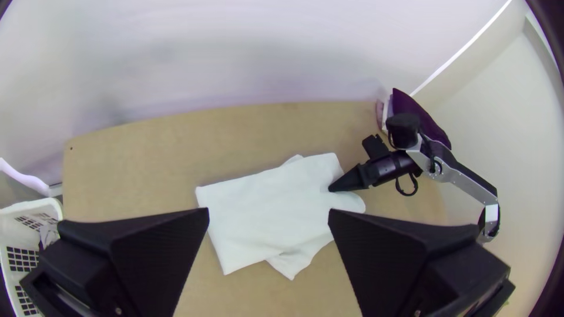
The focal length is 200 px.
| point column 248, row 273 depth value | 34 cm |
| range to point column 133, row 195 | 33 cm |
| camera range to point column 142, row 84 | 39 cm |
| depth at point column 165, row 240 | 7 cm |
| point column 108, row 189 distance from lens | 31 cm |
| point column 170, row 80 depth from viewpoint | 42 cm |
